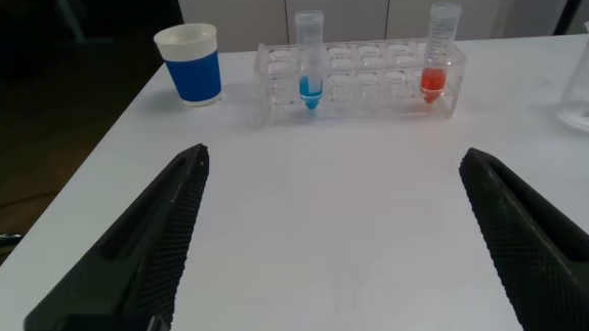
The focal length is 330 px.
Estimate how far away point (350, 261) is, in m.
0.260
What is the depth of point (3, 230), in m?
1.339
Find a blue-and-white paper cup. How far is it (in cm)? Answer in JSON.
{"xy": [187, 45], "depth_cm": 39.7}
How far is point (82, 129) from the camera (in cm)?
187.8
